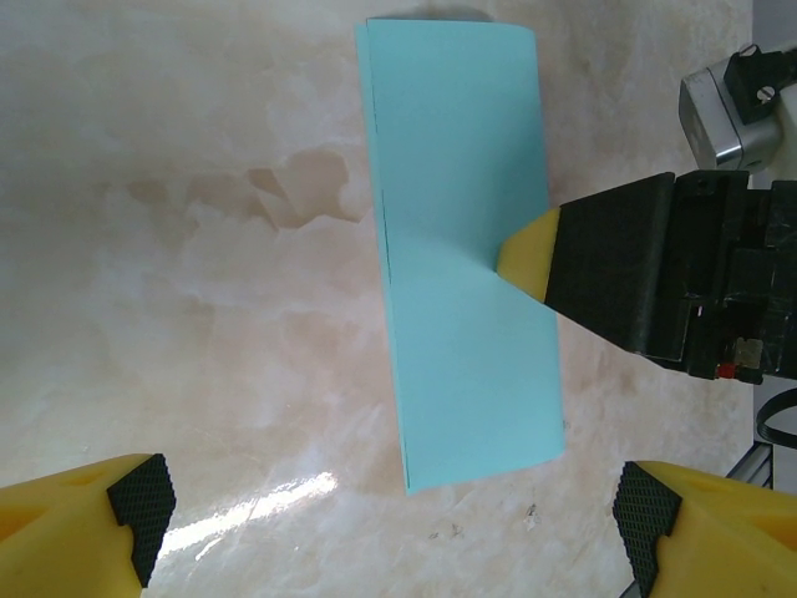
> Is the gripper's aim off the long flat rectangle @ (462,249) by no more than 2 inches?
yes
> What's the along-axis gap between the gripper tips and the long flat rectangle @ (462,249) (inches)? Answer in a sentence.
Looking down the gripper's axis, the fingertips are behind the long flat rectangle @ (462,249) by 6 inches.
